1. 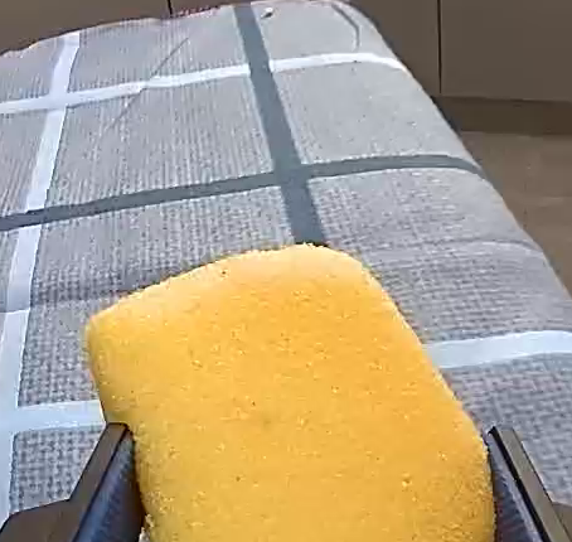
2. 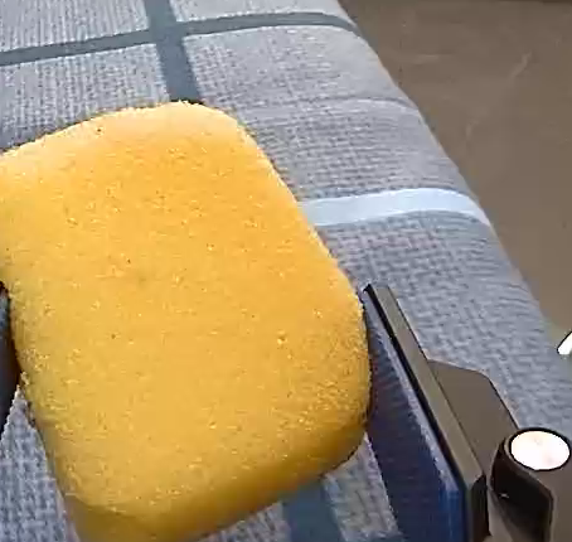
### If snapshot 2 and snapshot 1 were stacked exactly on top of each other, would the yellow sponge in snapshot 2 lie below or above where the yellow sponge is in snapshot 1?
above

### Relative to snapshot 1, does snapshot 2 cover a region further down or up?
down

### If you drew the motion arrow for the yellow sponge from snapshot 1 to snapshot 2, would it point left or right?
left

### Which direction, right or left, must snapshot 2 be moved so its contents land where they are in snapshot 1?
right

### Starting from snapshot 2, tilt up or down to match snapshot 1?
up

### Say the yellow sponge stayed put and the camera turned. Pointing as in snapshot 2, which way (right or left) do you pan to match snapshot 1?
left

